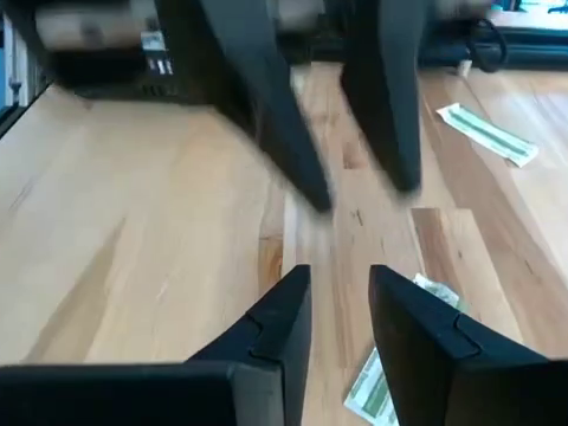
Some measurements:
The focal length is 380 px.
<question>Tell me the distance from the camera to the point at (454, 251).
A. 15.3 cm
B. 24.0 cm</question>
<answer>B.</answer>
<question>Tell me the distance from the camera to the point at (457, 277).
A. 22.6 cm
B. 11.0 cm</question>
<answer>A.</answer>
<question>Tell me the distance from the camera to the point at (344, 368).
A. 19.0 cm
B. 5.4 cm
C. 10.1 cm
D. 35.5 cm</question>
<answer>A.</answer>
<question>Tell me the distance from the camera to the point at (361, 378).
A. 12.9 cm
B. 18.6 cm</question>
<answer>B.</answer>
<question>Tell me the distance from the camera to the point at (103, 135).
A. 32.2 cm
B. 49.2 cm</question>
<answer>A.</answer>
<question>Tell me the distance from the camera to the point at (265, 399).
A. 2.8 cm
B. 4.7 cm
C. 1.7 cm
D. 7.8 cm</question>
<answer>B.</answer>
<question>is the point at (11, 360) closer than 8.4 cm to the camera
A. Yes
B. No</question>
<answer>B.</answer>
